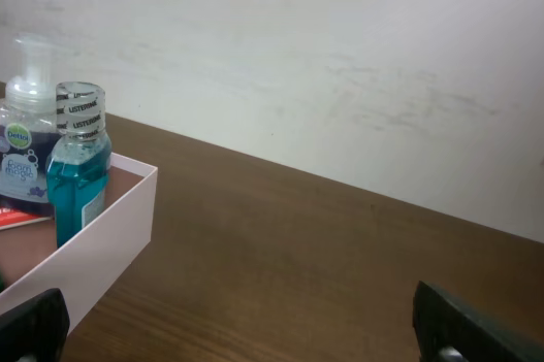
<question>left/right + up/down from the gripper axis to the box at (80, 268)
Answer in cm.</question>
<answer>left 10.7 centimetres; down 8.3 centimetres</answer>
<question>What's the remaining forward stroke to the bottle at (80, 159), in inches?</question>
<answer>5.7 inches</answer>
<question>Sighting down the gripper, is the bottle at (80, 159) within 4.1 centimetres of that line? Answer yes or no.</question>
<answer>no</answer>
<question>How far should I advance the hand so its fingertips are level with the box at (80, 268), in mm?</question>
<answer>121 millimetres</answer>
